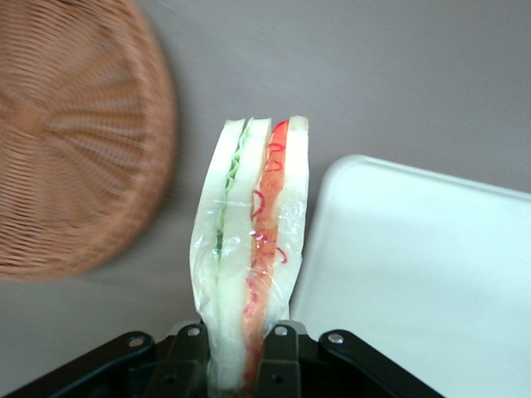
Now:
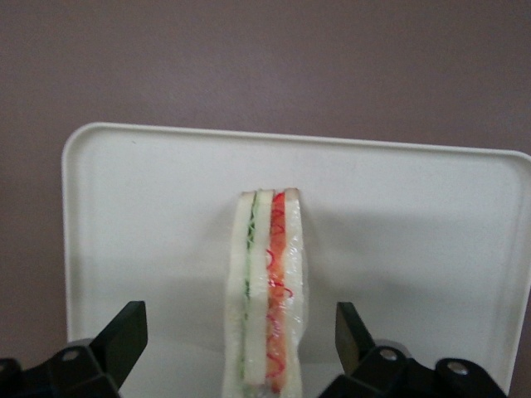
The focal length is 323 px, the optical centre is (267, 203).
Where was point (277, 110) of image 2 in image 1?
[505, 172]
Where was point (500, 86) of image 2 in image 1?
out of view
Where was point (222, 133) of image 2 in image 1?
[460, 183]
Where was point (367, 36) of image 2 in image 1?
out of view
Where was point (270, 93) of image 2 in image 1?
[504, 158]
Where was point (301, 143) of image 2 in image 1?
[517, 200]
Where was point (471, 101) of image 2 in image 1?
out of view
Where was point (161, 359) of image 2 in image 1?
hidden
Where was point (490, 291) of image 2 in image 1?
out of view
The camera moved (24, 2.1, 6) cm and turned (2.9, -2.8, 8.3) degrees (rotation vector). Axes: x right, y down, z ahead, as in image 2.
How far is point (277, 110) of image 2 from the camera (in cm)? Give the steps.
Match in image 1: (505, 172)
Lens distortion: small
With the camera's turn undone = (505, 172) rotated by (-2.9, 2.8, -8.3) degrees = (522, 151)
Shift in x = 522 - 277 = 245 px
Pixels from centre = 522 - 267 = 255 px
Depth = (focal length * move right - pixels from centre * move ahead) / shift = (323 * 24 - 255 * 6) / 245 = (7752 - 1530) / 245 = 6222 / 245 = 25.4 cm
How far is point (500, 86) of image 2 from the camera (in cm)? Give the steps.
Match in image 1: out of view, so can't triangulate
Depth ~ 24.0 cm
